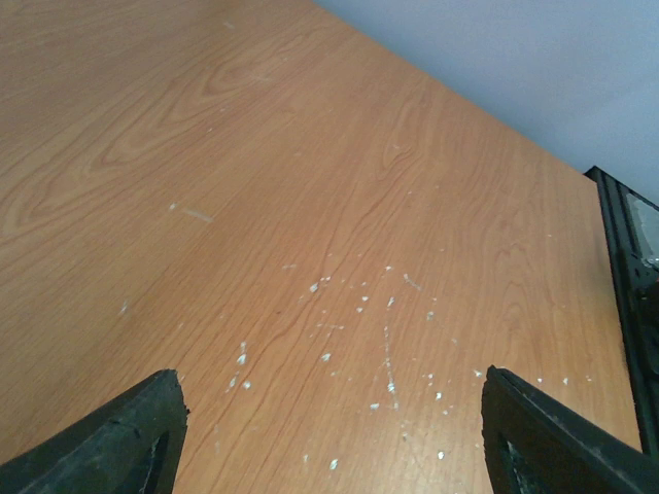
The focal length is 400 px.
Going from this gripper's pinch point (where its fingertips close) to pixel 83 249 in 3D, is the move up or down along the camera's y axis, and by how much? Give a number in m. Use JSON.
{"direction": "up", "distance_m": 0.034}

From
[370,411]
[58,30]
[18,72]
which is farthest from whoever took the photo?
[58,30]

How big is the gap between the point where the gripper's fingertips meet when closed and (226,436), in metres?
0.16

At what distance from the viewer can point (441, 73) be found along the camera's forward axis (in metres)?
0.67

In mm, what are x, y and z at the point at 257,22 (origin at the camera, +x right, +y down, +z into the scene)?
(-90, -300, 529)

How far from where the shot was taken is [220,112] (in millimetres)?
393

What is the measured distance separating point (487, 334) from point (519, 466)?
11.74 inches

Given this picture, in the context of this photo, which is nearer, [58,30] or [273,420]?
[273,420]

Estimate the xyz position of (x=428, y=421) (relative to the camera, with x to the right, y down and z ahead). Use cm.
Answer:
(7.3, 12.3, 28.4)

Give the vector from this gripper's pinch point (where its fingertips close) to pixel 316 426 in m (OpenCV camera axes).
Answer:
(-0.007, 0.077, 0.157)

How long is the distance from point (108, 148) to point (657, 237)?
0.74 m

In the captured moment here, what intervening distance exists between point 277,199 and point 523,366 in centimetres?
26.1

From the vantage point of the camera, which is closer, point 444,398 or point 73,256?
point 73,256

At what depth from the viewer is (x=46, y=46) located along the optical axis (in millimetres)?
354

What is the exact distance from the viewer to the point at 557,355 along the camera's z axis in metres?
0.38

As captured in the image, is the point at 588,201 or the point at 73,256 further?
the point at 588,201

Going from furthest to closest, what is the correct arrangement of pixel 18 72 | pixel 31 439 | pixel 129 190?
1. pixel 18 72
2. pixel 129 190
3. pixel 31 439

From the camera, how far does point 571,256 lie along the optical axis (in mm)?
490

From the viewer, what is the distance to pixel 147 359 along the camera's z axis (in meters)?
0.24

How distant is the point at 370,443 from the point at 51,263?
230mm

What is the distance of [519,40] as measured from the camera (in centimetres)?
60.6

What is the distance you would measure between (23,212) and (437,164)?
41.6cm

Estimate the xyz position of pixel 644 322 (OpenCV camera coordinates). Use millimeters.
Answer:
(354, 83, 443)

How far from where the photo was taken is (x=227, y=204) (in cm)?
32.9

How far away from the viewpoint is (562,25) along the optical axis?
577mm

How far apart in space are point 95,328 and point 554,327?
1.311 feet

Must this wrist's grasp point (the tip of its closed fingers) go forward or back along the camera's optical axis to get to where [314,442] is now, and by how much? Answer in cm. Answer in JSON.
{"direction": "forward", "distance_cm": 15.1}
